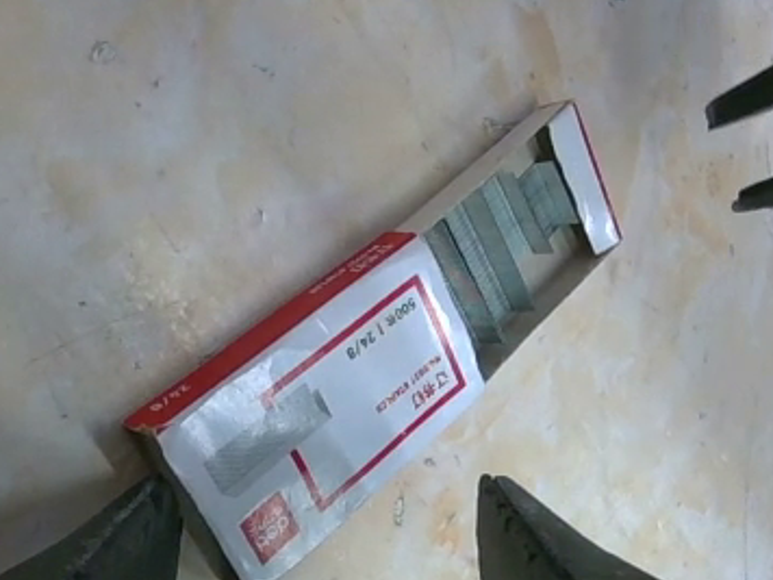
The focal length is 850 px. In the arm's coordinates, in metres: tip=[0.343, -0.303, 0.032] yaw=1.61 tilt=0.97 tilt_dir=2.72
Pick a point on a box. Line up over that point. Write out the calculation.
Box: pixel (298, 420)
Spot straight below the gripper: (304, 493)
Offset right in the image ≈ -0.001 m
Offset up in the image ≈ 0.013 m
Image right, in the arm's axes = (cos(yaw), sin(yaw)) = (cos(1.61), sin(1.61)) = (-0.039, 0.999)
Image up, in the arm's axes = (-sin(yaw), cos(yaw)) = (-0.999, -0.039)
Move = offset right × image right + offset up × image up = -0.001 × (-0.039, 0.999) + 0.013 × (-0.999, -0.039) = (-0.013, -0.002) m
New position = tip + move = (0.343, -0.303) + (-0.013, -0.002) = (0.330, -0.305) m
Distance to move = √((-0.013)² + (-0.002)²) = 0.013 m
Lined up before the move (within 0.02 m)? 0.013 < 0.02, so yes
